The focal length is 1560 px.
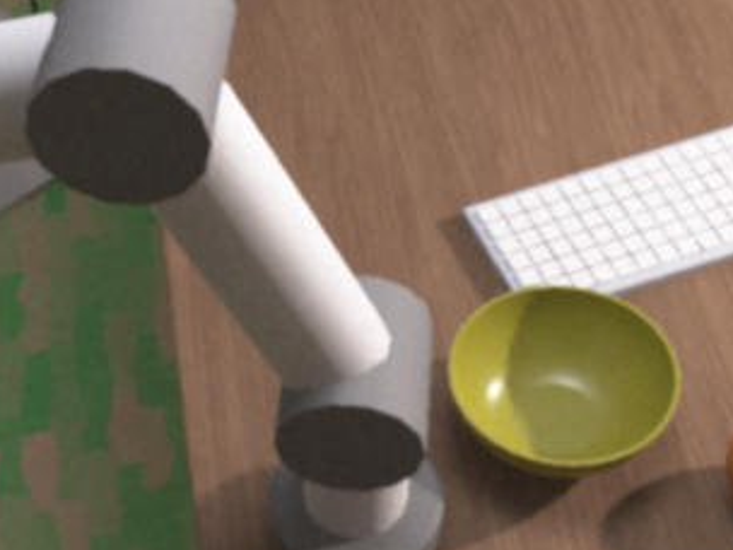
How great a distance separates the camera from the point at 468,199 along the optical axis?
136.6cm

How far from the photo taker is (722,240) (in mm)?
1314

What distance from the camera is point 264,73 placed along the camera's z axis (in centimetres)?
147.4

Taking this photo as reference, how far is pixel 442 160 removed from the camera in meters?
1.397

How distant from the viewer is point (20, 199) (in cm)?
250.2

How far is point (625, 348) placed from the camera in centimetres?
121.6

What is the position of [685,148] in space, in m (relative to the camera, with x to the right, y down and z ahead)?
(0.274, -0.108, 1.382)

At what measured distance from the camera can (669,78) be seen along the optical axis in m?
1.466

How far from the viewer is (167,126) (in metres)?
0.787

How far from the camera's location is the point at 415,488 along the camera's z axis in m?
1.128
